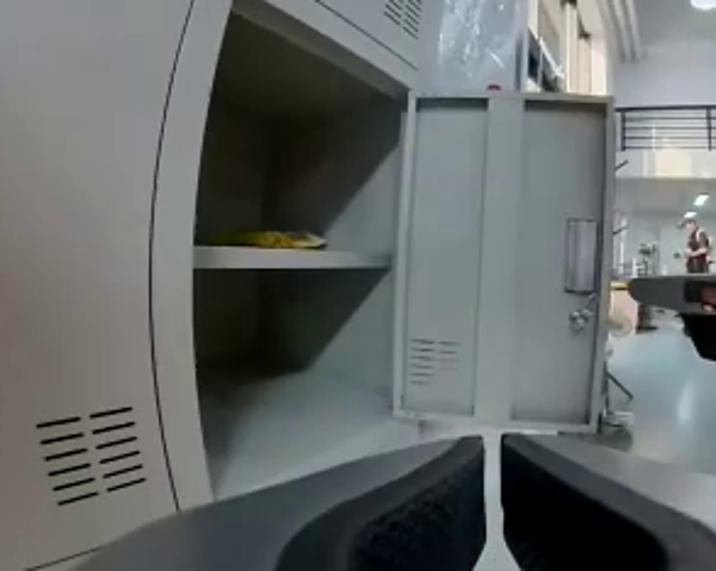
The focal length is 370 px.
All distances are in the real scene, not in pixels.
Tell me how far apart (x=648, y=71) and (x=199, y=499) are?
6.968 m

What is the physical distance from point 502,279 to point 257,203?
1.478 ft

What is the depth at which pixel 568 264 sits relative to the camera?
14.85 inches

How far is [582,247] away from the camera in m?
0.368

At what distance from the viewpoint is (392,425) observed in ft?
1.510

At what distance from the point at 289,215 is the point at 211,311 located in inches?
8.93

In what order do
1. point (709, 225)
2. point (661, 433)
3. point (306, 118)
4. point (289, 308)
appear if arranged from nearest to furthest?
point (306, 118)
point (289, 308)
point (661, 433)
point (709, 225)

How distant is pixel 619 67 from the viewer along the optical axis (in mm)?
4414

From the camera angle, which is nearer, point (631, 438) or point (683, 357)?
point (631, 438)

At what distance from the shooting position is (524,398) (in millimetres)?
412

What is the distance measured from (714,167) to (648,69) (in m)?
2.011

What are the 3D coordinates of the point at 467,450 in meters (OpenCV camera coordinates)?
(0.028, 0.047, 0.096)

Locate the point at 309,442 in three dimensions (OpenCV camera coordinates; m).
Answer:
(-0.058, 0.170, 0.402)

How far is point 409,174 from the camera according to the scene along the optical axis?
17.39 inches

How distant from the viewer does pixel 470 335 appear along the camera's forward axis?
1.421ft

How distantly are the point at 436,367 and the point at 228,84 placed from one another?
0.448 m

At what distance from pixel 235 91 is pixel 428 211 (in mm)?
310

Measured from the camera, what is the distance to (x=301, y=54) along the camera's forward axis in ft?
1.171

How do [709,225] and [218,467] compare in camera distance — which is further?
[709,225]

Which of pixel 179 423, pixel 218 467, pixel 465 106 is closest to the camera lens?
pixel 179 423

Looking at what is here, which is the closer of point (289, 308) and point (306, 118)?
point (306, 118)

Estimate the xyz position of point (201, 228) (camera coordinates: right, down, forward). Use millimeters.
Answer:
(-253, -88, 605)

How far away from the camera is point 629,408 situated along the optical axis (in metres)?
1.745
